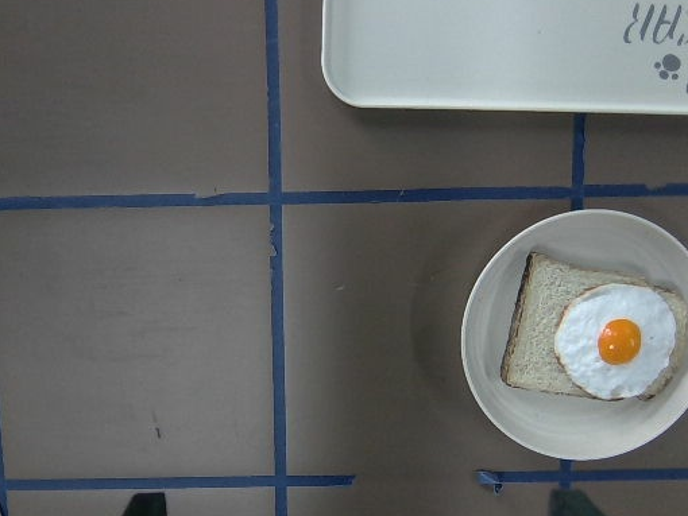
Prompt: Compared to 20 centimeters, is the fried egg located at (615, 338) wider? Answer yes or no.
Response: No

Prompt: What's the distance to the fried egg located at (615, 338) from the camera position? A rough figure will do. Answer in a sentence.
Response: The range from the camera to the fried egg located at (615, 338) is 48 centimeters.

